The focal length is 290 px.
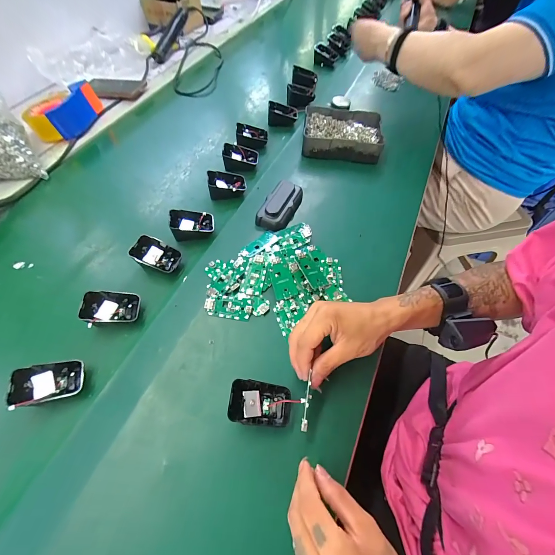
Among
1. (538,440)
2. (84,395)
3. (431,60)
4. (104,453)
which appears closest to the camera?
(538,440)

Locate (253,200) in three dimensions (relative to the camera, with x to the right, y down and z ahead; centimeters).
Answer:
(-4.4, -13.8, 51.5)

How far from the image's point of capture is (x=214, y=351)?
14.64 inches

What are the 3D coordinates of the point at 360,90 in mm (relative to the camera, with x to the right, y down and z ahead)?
(225, -503, 770)

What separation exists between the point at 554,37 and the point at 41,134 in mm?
983

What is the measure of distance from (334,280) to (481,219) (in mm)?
575

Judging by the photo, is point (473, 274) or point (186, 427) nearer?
point (186, 427)

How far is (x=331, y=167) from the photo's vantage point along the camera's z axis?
0.584 meters

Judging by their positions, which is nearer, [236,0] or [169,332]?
[169,332]

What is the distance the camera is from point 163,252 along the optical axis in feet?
1.458

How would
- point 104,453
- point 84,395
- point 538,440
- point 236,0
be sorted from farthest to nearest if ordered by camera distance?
point 236,0 > point 84,395 > point 104,453 > point 538,440

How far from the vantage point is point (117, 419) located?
332 mm

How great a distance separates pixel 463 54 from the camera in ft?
1.766

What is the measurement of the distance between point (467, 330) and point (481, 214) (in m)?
0.559

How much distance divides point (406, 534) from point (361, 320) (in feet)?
1.083

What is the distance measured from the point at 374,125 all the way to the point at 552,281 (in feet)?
1.501

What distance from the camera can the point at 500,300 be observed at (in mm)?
357

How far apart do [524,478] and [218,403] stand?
288 millimetres

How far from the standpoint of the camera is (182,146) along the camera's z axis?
0.636 meters

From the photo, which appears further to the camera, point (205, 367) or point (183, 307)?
point (183, 307)

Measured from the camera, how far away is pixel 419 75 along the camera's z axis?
0.541m

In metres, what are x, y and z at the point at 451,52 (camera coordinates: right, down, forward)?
(0.327, -0.424, 0.537)

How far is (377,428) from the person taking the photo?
47.9cm
